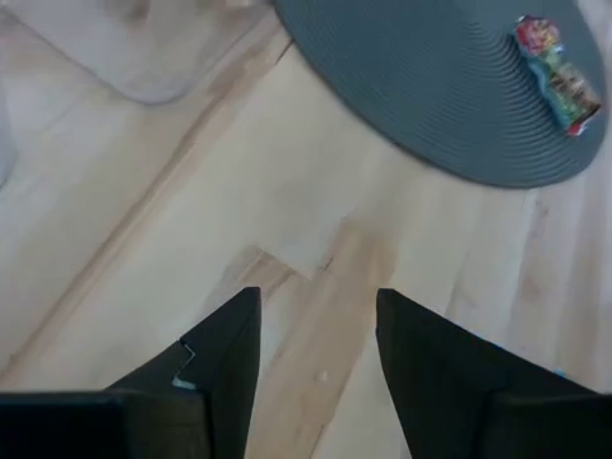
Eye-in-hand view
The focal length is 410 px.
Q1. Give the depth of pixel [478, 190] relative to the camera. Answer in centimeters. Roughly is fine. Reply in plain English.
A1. The range from the camera to pixel [478, 190] is 31 cm.

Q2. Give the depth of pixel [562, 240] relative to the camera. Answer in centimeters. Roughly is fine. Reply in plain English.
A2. The range from the camera to pixel [562, 240] is 33 cm.

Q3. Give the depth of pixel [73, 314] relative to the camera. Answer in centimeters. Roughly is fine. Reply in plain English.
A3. The range from the camera to pixel [73, 314] is 18 cm.

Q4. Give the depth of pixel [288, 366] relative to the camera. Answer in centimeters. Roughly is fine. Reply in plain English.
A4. The range from the camera to pixel [288, 366] is 21 cm.

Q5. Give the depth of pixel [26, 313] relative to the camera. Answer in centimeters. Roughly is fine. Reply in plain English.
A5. The range from the camera to pixel [26, 313] is 17 cm.

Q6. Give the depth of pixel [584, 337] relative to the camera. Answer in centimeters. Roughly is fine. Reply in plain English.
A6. The range from the camera to pixel [584, 337] is 31 cm.

